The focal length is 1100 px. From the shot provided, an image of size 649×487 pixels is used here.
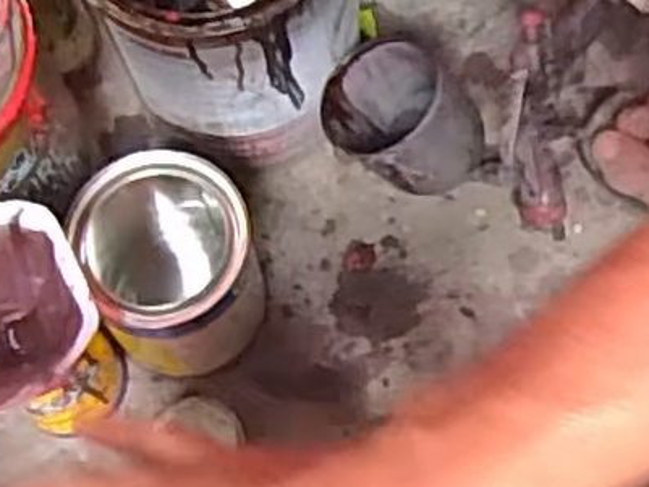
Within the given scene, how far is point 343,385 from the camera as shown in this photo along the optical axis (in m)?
0.711

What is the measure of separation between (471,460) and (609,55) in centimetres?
52.9

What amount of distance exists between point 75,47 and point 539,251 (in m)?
0.350

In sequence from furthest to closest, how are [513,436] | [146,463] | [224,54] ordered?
1. [224,54]
2. [146,463]
3. [513,436]

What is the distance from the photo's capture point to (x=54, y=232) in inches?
22.51

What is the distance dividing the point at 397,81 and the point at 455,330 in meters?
0.165

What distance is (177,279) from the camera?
28.16 inches

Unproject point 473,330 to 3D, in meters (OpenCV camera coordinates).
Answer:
(0.095, 0.056, 0.725)

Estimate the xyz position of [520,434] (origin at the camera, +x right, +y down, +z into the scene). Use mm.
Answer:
(54, 53, 315)

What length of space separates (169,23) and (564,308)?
1.056 feet

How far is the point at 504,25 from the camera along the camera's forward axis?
795mm

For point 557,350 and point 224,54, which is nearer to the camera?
point 557,350

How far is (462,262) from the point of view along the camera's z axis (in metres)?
0.741

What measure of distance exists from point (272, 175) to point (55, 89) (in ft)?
0.519

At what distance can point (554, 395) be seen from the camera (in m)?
0.317

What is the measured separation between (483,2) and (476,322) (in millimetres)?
239

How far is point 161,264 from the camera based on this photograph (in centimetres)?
71.4

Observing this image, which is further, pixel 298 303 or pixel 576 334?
pixel 298 303

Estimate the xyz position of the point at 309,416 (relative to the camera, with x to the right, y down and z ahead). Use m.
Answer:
(-0.010, 0.109, 0.702)

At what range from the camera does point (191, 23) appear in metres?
0.578

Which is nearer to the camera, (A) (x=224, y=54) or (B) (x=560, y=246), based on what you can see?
(A) (x=224, y=54)

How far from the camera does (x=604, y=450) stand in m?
0.316

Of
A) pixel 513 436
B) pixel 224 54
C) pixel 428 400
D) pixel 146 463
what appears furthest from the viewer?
pixel 428 400
